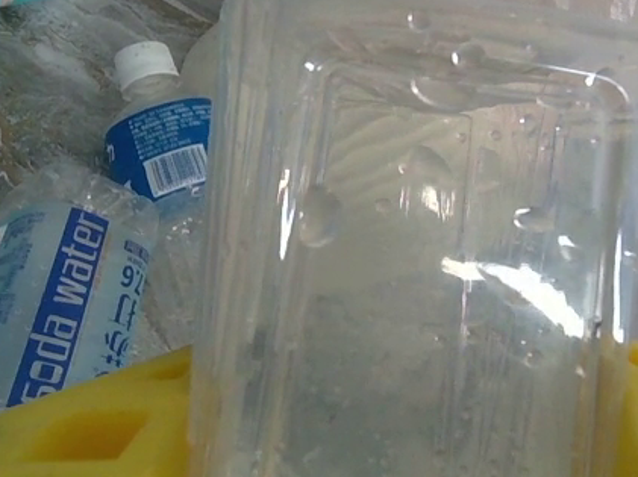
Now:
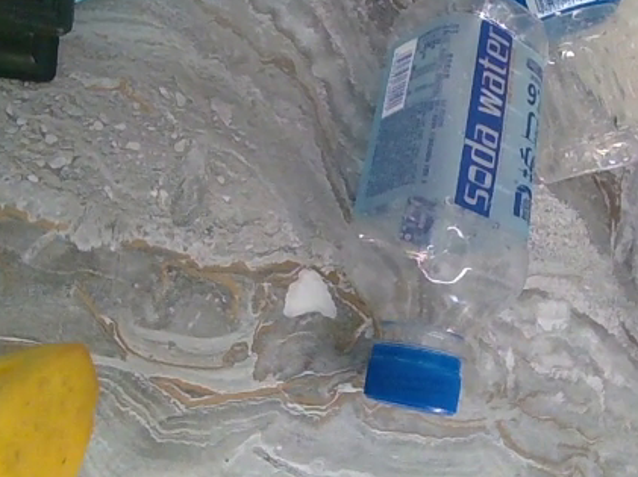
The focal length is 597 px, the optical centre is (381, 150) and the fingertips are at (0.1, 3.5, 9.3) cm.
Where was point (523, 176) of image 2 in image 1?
[107, 362]
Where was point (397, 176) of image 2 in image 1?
out of view
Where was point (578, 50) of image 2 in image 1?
[197, 223]
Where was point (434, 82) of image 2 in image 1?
[7, 274]
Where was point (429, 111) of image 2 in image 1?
out of view
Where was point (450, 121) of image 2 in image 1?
[16, 316]
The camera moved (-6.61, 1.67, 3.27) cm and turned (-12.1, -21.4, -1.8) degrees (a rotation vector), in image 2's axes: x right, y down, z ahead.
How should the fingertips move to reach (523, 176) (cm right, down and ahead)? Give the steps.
Match in image 1: (107, 362)
Lens distortion: small
Corrected for the turn = (107, 362) rotated by (12.1, 21.4, 1.8) degrees = (350, 210)
Disparity in x = 350 - 523 = -173 px
Pixels from centre = 350 - 381 = -31 px
Depth = (focal length * move right - pixels from centre * move ahead) / disparity = (597 * (-6.61) - (-31) * 3.27) / (-173) = (-3946.17 - (-101.37)) / (-173) = -3844.8 / (-173) = 22.2 cm
Right of the camera = (x - centre x) * depth / focal length = (523 - 381) * 22.2 / 597 = 5.3 cm
Down from the camera = (y - centre y) * depth / focal length = (176 - 150) * 22.2 / 597 = 1.0 cm
Offset = (right, down, depth) - fingertips = (5.3, 1.0, 22.2) - (0.1, 3.5, 9.3) = (5.2, -2.5, 12.9) cm
Would the fingertips close on that exact spot? no
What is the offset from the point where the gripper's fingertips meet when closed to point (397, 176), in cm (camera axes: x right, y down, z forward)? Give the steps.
Match in image 1: out of view, so can't triangulate
Estimated depth ~ 21.2 cm
Right of the camera = (x - centre x) * depth / focal length = (397 - 381) * 21.2 / 597 = 0.6 cm
Down from the camera = (y - centre y) * depth / focal length = (176 - 150) * 21.2 / 597 = 0.9 cm
Offset = (right, down, depth) - fingertips = (0.6, 0.9, 21.2) - (0.1, 3.5, 9.3) = (0.5, -2.6, 11.9) cm
Would the fingertips close on that exact spot? no
